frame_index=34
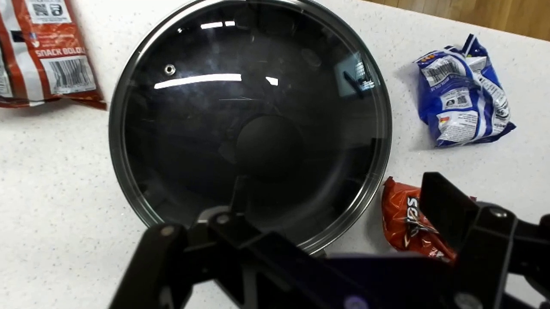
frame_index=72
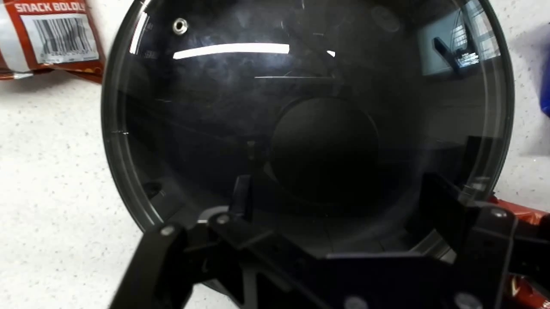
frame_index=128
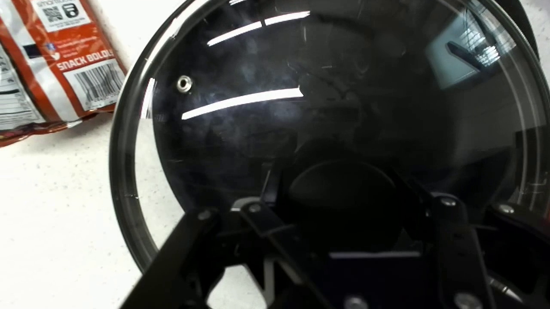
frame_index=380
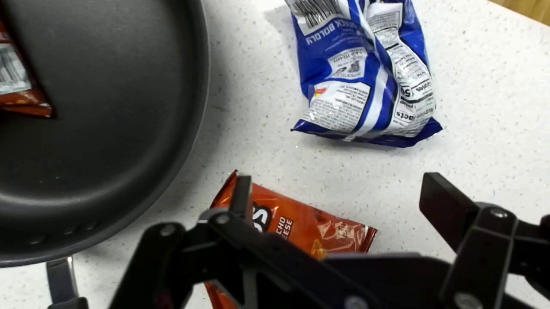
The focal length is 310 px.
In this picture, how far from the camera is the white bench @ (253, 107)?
10.6 inches
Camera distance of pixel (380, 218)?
11.9 inches
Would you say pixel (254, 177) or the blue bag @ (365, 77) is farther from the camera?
pixel (254, 177)
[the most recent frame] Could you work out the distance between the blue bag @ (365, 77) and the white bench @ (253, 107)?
3.8 inches
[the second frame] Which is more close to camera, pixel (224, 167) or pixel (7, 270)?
pixel (224, 167)
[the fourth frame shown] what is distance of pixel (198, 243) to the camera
4.2 inches
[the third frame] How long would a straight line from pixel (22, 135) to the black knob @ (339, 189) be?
9.9 inches
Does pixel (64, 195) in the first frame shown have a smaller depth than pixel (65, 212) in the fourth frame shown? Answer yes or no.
no
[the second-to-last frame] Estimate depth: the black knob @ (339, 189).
5.8 inches
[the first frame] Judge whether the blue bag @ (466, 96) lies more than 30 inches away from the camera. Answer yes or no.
no
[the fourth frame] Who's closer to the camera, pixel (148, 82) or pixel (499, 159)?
pixel (148, 82)
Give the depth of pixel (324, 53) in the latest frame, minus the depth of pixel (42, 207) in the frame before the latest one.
-2.9 inches
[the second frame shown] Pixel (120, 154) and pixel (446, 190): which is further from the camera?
pixel (120, 154)
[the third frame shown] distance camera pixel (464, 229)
3.8 inches
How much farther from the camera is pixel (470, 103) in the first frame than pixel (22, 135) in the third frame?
4.8 inches
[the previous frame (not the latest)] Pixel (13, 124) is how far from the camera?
9.2 inches
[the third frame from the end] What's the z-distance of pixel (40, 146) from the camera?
10.8 inches
